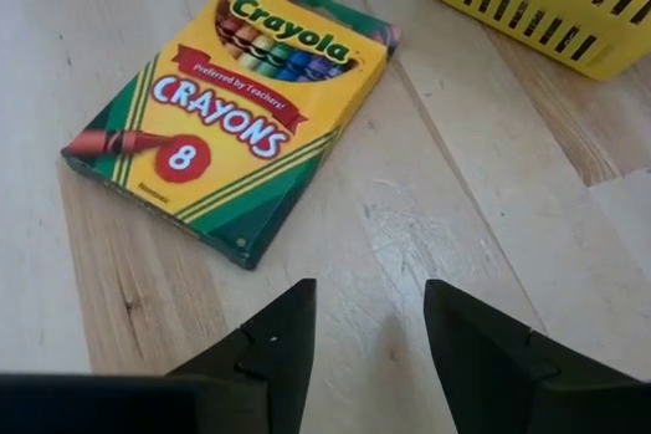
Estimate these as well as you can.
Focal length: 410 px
lateral offset of the crayon box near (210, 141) from the gripper fingers? Use centimeters.
Just about 5.2 cm left.
Would you say the yellow bin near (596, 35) is left or right of the gripper?
From what I can see, right.
What distance along the pointing axis separates the jaws from the yellow bin? Use centimeters.
6.9 cm from the fingertips.
Give the vertical distance between the gripper's pointing direction and the crayon box in the hand-mounted camera view. Use centimeters.
Moving 3.4 cm up aligns it.
If the hand keeps moving straight where it points, how far until the fingertips are level with the crayon box? Use centimeters.
4.1 cm more.
